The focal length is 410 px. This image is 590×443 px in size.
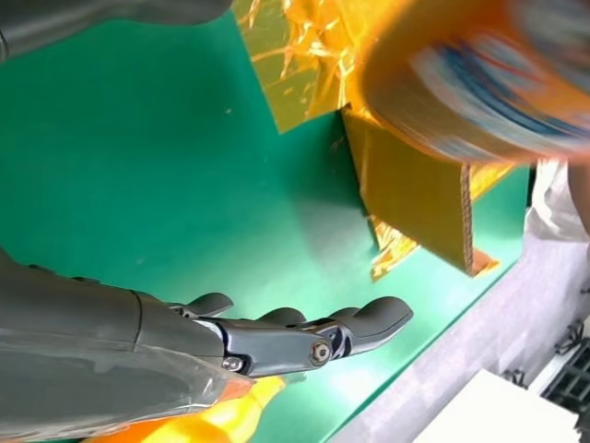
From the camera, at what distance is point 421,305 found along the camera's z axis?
0.484 metres

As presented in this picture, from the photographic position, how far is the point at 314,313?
0.374 m

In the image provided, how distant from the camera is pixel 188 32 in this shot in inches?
8.67

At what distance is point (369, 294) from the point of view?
1.357 ft

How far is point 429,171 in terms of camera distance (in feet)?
0.815
